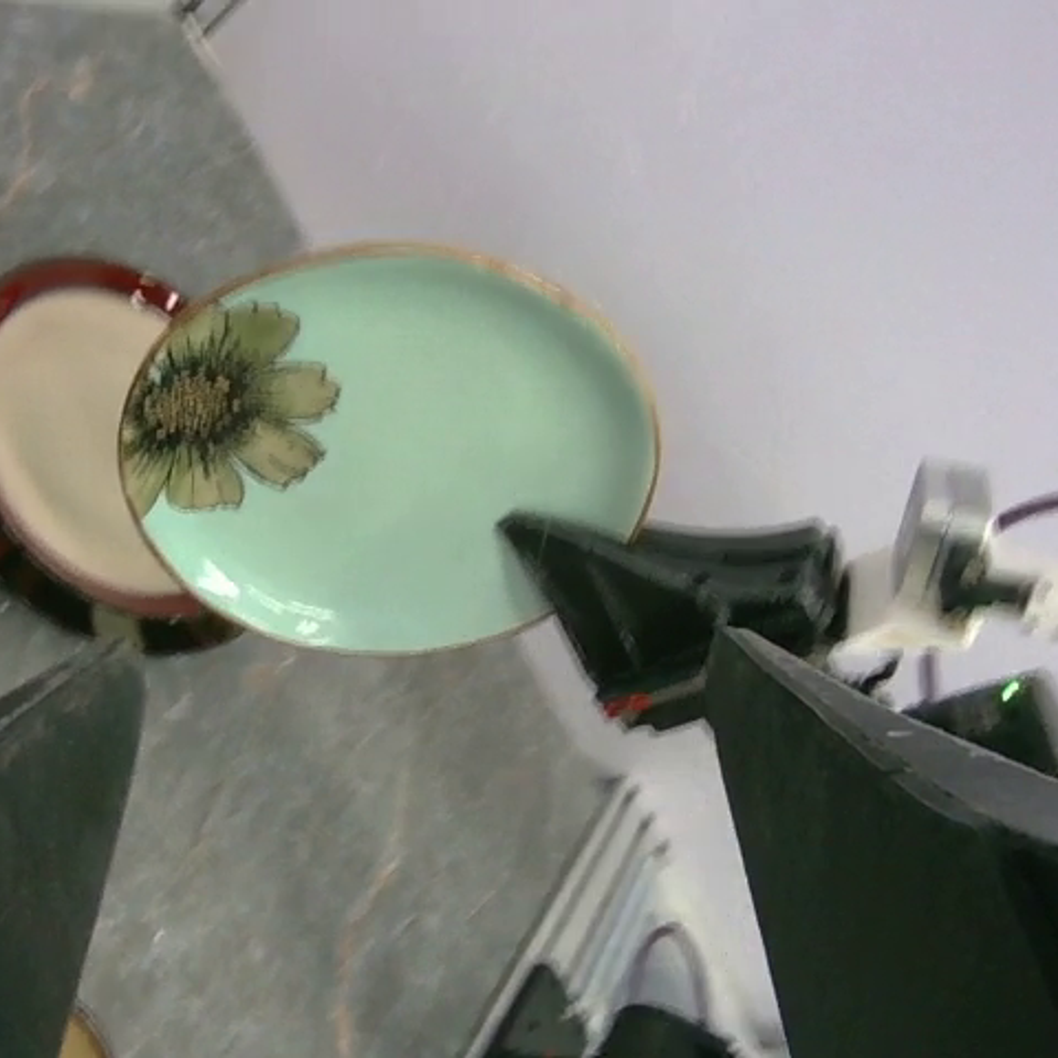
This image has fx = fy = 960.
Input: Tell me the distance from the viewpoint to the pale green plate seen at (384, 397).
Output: 350 millimeters.
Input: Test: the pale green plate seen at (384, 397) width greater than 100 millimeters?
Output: Yes.
